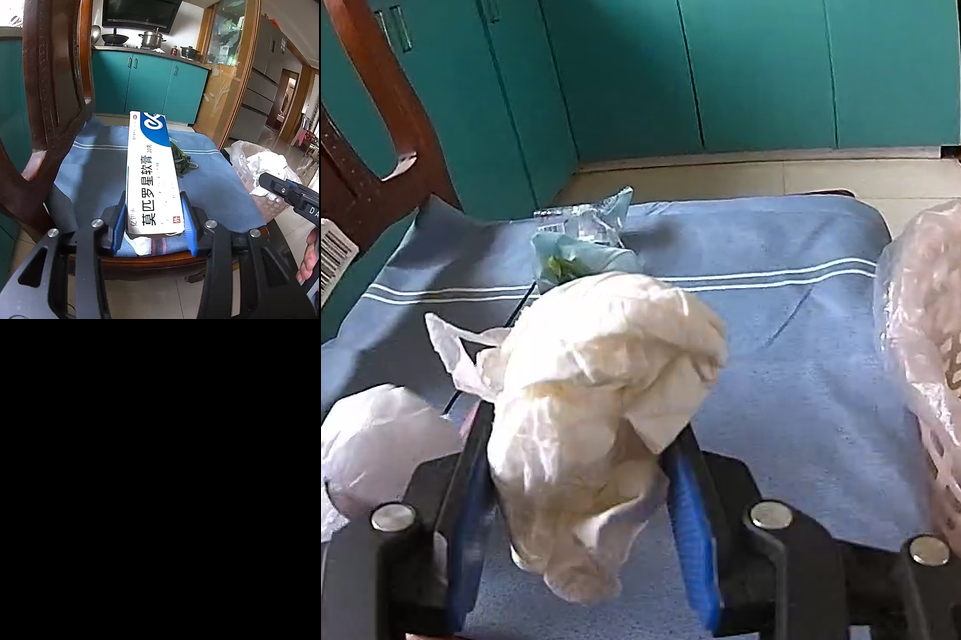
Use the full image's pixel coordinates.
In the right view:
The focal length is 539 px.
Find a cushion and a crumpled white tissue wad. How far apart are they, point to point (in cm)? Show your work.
Cushion: at (767, 360), depth ≈ 28.7 cm
Crumpled white tissue wad: at (601, 395), depth ≈ 10.4 cm
Offset across the image ≈ 10.1 cm
Depth offset = 28.7 - 10.4 = 18.3 cm
Distance = √(offset across the image² + depth offset²) = √(10.1² + 18.3²) = 20.9 cm
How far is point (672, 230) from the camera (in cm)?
43.1
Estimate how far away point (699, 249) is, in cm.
40.0
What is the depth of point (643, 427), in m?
0.104
